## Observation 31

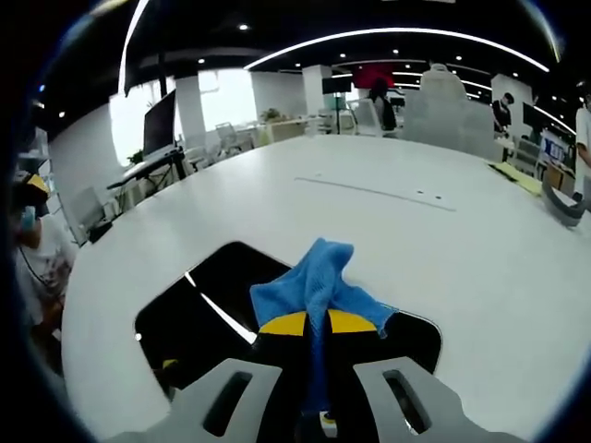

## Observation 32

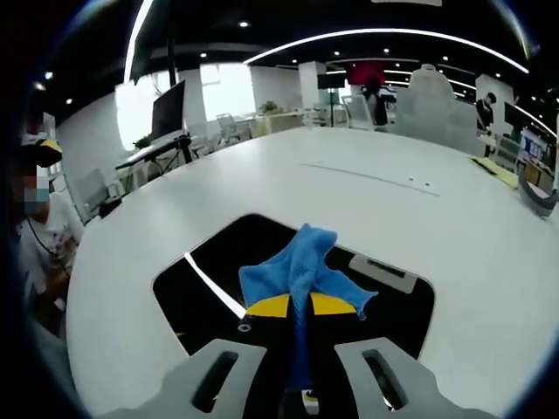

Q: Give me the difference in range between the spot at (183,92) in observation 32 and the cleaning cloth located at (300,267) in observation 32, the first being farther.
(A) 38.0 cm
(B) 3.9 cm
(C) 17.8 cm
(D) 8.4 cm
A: A
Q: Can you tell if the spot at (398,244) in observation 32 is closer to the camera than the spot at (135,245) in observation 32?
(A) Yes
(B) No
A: A
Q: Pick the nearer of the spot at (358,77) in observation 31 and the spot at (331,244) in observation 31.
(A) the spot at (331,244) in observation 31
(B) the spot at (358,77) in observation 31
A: A
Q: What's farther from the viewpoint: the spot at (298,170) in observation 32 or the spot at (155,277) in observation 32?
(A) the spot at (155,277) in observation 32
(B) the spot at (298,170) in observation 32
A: B
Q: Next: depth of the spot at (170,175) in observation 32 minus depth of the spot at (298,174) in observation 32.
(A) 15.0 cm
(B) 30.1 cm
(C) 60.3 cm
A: A
